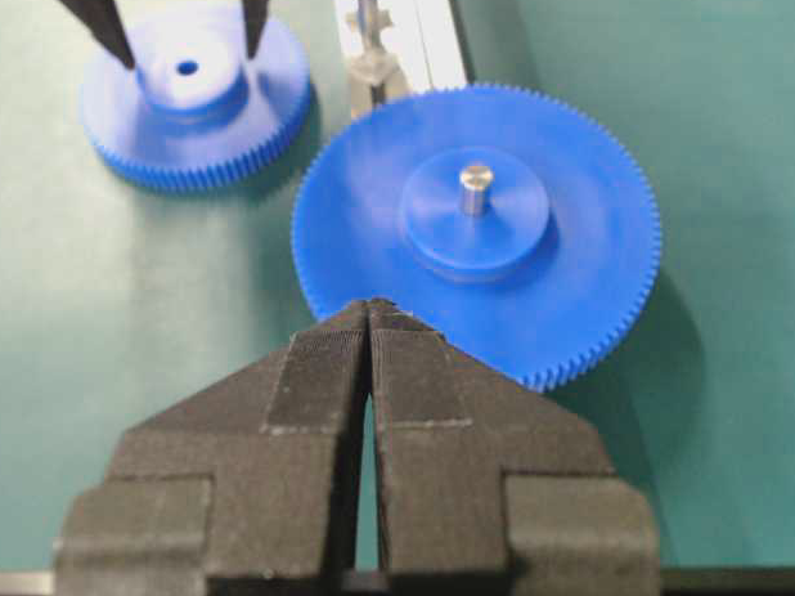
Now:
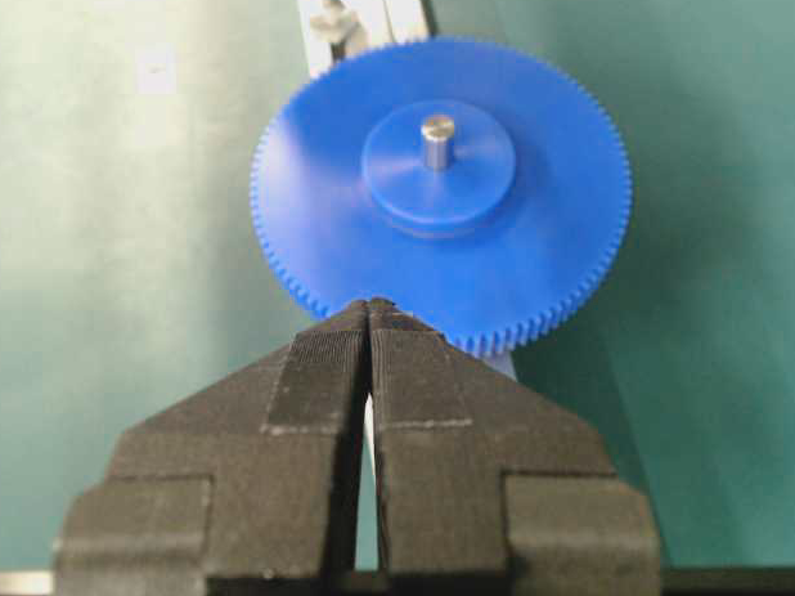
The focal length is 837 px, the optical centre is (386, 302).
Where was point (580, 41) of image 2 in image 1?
[614, 92]
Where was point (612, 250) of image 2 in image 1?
[642, 302]
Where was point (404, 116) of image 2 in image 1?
[443, 163]
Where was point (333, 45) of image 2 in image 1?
[373, 87]
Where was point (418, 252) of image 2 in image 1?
[452, 296]
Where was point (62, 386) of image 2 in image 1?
[100, 410]
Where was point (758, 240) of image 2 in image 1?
[784, 295]
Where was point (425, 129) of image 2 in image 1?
[463, 177]
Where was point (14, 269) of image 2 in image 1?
[58, 293]
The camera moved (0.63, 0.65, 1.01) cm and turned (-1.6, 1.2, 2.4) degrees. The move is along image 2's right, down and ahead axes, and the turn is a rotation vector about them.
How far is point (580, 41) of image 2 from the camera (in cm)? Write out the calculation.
Match in image 1: (614, 92)
Lens distortion: small
Corrected for the turn = (614, 92) rotated by (1.6, -1.2, -2.4) degrees = (587, 59)
Shift in y = 59 - 41 = 18 px
Pixels from centre = 59 - 302 = -243 px
Depth = (focal length × move down - pixels from centre × move ahead) / shift = (837 × 0.65 - (-243) × 1.01) / 18 = (544.05 - (-245.43)) / 18 = 789.48 / 18 = 43.9 cm
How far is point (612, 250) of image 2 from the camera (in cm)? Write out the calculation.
Match in image 1: (642, 302)
Lens distortion: small
Corrected for the turn = (642, 302) rotated by (1.6, -1.2, -2.4) degrees = (622, 268)
Shift in y = 268 - 250 = 18 px
Pixels from centre = 268 - 302 = -34 px
Depth = (focal length × move down - pixels from centre × move ahead) / shift = (837 × 0.65 - (-34) × 1.01) / 18 = (544.05 - (-34.34)) / 18 = 578.39 / 18 = 32.1 cm
